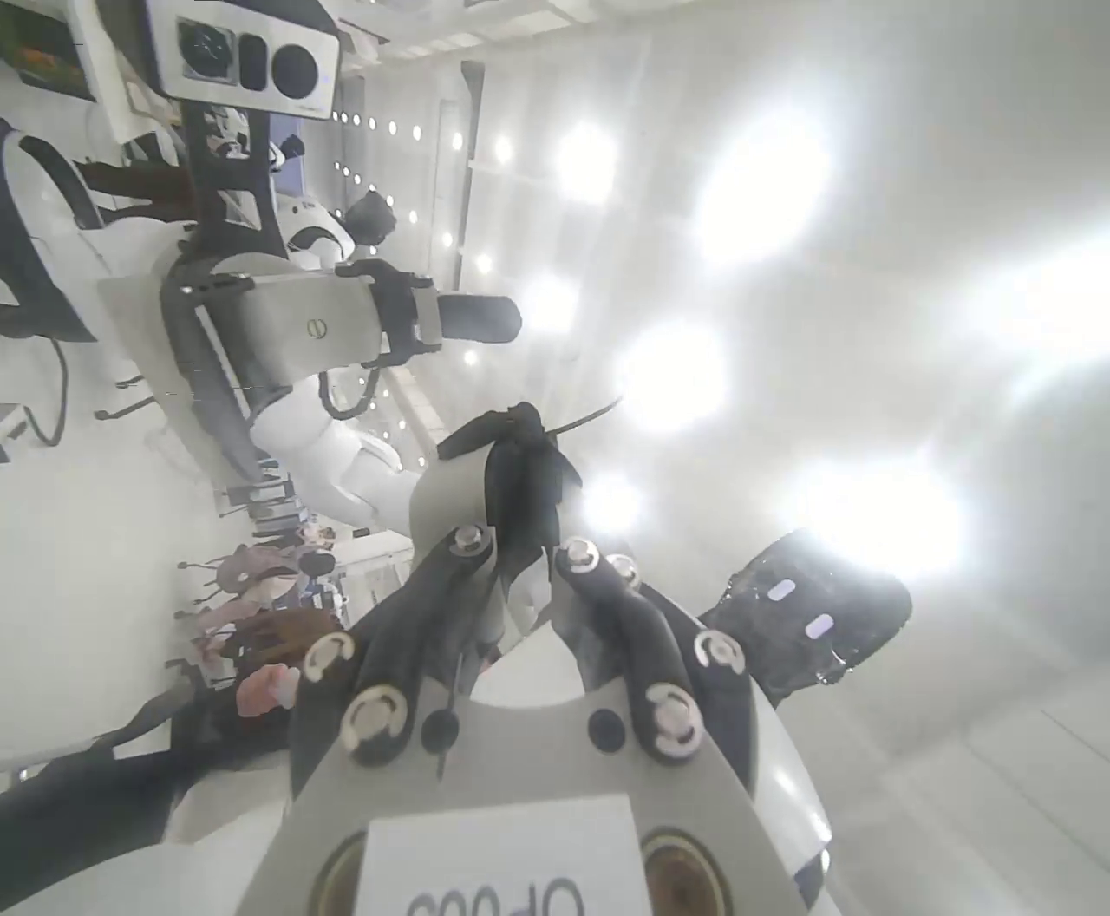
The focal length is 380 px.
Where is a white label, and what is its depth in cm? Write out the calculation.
Location: (506, 853)
Edges: (362, 854), (641, 854)
Size in the image = 641 - 362 = 279 px
Real size ≈ 3.3 cm
Depth = focal length · real size / size in the image = 380 · 3.3 / 279 = 4.5 cm
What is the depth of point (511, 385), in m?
6.034
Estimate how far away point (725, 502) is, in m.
4.012
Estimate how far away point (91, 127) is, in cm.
229.5
